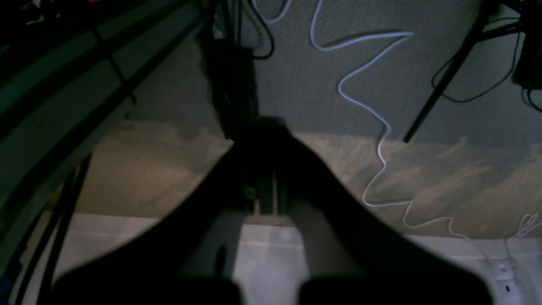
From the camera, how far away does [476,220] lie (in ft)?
3.628

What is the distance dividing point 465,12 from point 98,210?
151.7 cm

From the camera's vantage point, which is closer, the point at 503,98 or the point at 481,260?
the point at 503,98

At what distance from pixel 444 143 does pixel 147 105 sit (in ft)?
3.255

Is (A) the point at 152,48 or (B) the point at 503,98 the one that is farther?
(B) the point at 503,98

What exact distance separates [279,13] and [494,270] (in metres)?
1.545

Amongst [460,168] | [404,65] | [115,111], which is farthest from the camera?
[460,168]

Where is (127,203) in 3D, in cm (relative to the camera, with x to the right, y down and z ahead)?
(-66.1, 23.0, 106.0)

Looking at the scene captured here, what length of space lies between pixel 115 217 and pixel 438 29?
1.451 m

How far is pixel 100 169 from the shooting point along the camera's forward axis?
3.017ft

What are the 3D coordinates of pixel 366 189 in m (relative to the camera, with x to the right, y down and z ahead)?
(0.389, 0.148, 0.944)

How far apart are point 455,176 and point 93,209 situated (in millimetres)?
1583

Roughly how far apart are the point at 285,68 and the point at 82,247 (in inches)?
48.04

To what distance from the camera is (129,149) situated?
2.782ft

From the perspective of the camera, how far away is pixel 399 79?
2.090 ft

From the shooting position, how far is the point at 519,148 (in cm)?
81.2

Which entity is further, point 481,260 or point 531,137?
point 481,260

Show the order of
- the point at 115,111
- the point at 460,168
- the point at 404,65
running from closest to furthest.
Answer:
1. the point at 115,111
2. the point at 404,65
3. the point at 460,168

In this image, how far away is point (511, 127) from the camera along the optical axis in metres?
0.753

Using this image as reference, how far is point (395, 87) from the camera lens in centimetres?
65.2

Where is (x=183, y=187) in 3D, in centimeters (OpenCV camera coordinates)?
(-37.0, 14.4, 97.8)

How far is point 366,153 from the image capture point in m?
0.817

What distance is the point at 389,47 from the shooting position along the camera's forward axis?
58.2 centimetres
